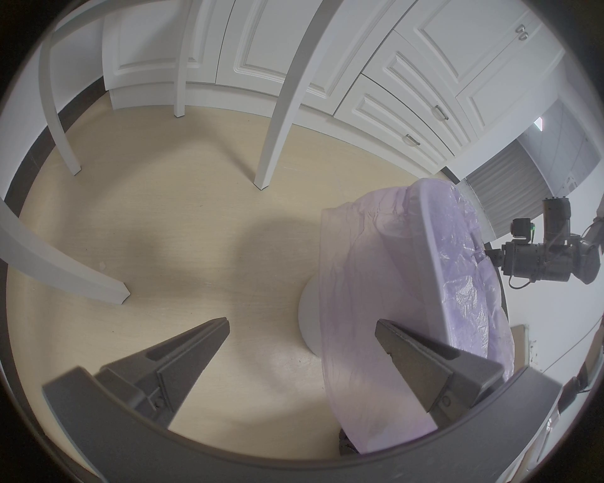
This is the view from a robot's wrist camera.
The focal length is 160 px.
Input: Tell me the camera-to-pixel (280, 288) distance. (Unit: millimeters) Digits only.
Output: 276
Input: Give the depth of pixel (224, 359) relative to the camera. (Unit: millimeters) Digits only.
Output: 195
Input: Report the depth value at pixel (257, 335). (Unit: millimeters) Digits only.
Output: 228
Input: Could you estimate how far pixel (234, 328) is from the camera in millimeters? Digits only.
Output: 221
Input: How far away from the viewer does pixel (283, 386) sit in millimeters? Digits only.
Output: 207
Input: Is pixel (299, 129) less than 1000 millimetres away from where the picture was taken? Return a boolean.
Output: True
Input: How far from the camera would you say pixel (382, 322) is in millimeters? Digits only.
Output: 85
